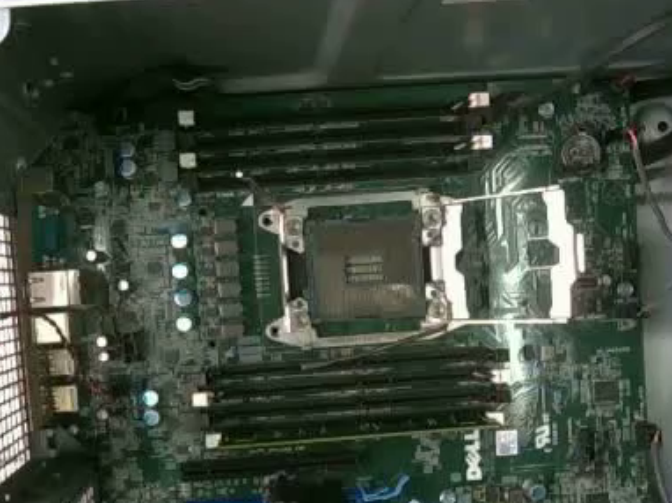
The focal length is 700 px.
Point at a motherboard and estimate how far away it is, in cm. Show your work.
Location: (370, 289)
Opposite edges: (40, 360), (641, 340)
Size in pixels = sqrt((641 - 40)^2 + (360 - 340)^2) = 601 px
True size ≈ 30.2 cm
Depth = focal length * true size / size in pixels = 700 * 30.2 / 601 = 35.2 cm
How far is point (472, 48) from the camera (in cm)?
30.2
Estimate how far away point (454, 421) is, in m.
0.35
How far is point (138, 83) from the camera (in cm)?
32.0
